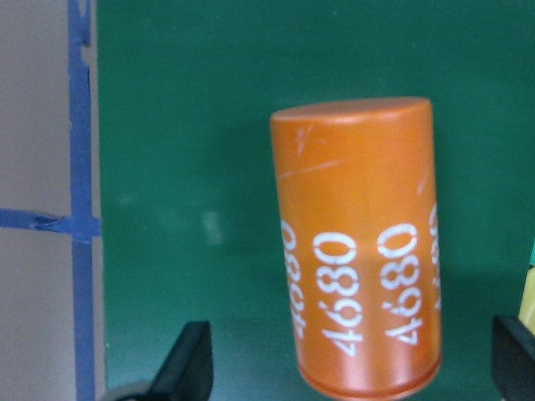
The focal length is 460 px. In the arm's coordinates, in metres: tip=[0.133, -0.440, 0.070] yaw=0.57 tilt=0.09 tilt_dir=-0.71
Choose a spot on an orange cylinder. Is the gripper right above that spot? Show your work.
Orange cylinder: at (353, 160)
Going straight down, the gripper lands at: (349, 332)
Gap right in the picture ~ -0.001 m
Gap up in the picture ~ 0.066 m
Picture right, in the arm's axes = (cos(yaw), sin(yaw)) = (cos(0.57), sin(0.57)) = (0.842, 0.540)
Picture up, in the arm's axes = (-sin(yaw), cos(yaw)) = (-0.540, 0.842)
Move = gap right * picture right + gap up * picture up = -0.001 * (0.842, 0.540) + 0.066 * (-0.540, 0.842) = (-0.036, 0.055) m
New position = tip + move = (0.133, -0.440) + (-0.036, 0.055) = (0.097, -0.385) m
Distance to move = sqrt((-0.036)**2 + 0.055**2) = 0.066 m
Lined up (within 0.02 m)? 0.066 >= 0.02, so no
